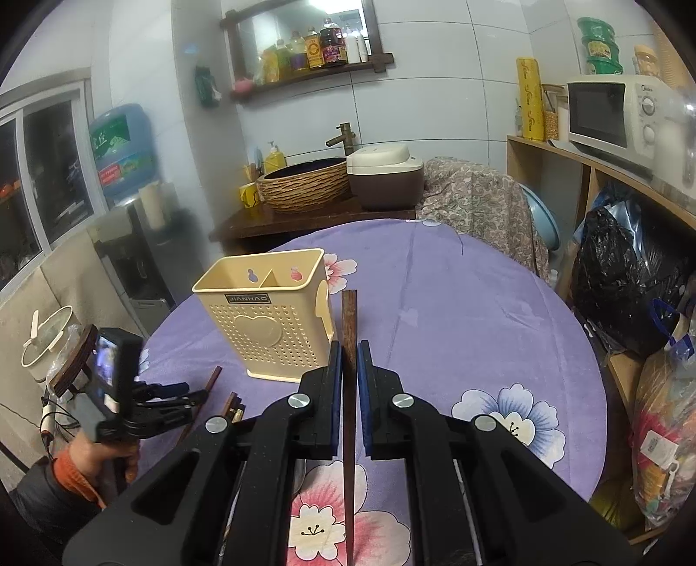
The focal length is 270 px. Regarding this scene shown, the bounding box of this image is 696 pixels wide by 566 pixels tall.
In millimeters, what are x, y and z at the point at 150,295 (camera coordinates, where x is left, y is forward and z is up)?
(870, 937, -65)

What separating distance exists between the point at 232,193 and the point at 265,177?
0.25 m

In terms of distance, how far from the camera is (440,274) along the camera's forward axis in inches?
18.21

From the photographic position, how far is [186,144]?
2.655 ft

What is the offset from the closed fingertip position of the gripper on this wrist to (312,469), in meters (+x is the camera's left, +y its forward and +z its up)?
(0.039, 0.095, -0.158)

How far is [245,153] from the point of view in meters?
1.20

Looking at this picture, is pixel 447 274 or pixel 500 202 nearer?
pixel 447 274

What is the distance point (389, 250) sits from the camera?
21.85 inches

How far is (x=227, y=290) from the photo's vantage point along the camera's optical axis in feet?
0.80

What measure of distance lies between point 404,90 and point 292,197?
2.294ft

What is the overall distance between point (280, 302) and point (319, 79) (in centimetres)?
117.2

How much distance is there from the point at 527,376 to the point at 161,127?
4.396ft

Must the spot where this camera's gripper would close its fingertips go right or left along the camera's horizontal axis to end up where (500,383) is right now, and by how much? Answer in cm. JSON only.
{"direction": "right", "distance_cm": 17.9}

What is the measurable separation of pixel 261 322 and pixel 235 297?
0.124ft

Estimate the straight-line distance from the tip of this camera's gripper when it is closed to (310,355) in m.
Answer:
0.17

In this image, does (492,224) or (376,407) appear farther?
(492,224)

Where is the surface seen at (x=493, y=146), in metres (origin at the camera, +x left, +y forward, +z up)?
(-0.670, 0.995, 0.621)

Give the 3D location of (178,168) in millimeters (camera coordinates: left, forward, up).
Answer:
(704, 869, 465)

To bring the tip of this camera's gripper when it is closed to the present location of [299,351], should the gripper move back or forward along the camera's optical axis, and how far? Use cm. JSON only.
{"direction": "forward", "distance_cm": 15.8}

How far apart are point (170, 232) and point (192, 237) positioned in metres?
0.21

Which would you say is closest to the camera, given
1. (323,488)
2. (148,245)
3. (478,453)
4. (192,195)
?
(478,453)

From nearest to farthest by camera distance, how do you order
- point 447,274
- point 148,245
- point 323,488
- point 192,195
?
point 323,488 → point 447,274 → point 148,245 → point 192,195

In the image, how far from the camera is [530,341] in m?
0.30

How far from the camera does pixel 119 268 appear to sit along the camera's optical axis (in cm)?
87.0

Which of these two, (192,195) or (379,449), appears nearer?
(379,449)

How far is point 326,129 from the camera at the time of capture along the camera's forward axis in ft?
3.58

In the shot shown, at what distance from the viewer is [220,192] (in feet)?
3.37
